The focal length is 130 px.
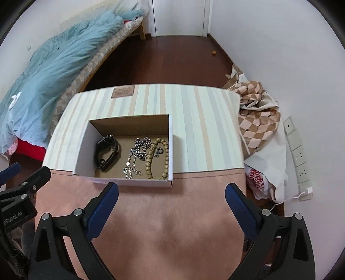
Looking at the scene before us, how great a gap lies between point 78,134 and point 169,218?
324mm

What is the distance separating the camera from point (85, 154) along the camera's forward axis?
22.5 centimetres

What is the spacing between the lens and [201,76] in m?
1.07

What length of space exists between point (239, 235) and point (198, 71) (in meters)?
1.28

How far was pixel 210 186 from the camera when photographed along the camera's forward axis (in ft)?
0.80

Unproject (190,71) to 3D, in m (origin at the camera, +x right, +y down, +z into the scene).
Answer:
(0.178, -0.717, 1.112)

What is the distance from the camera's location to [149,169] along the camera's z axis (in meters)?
0.26

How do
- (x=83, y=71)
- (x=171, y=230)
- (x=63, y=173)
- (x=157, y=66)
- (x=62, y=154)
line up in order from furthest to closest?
(x=157, y=66) > (x=83, y=71) > (x=62, y=154) > (x=63, y=173) > (x=171, y=230)

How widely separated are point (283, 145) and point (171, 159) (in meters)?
0.70

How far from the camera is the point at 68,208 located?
0.22 metres

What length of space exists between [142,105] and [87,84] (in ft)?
1.71

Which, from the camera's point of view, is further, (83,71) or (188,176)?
(83,71)

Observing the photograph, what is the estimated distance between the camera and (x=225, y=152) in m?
0.27

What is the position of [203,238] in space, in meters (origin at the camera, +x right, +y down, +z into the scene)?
(0.061, 0.173, 0.200)

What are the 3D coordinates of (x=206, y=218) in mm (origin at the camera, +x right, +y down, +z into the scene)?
(66, 135, 218)

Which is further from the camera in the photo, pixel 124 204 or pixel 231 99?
pixel 231 99

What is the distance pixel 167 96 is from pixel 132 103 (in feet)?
0.32

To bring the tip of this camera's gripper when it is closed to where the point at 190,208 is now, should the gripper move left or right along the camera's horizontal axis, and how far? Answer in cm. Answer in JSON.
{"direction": "right", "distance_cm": 3.4}

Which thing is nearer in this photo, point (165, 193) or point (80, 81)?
point (165, 193)

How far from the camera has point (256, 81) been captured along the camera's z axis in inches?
22.82

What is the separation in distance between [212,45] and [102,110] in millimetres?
1929

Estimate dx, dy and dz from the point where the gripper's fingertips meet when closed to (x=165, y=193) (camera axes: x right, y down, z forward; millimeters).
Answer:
(-13, 53, 113)

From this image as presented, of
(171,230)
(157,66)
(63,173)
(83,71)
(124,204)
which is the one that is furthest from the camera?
(157,66)

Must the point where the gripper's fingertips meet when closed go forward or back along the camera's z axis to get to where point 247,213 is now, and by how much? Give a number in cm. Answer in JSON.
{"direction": "back", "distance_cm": 6.0}

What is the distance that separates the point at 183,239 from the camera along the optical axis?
20.2cm

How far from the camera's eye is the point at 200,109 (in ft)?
1.07

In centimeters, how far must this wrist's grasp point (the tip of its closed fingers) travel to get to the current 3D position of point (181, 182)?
12.8
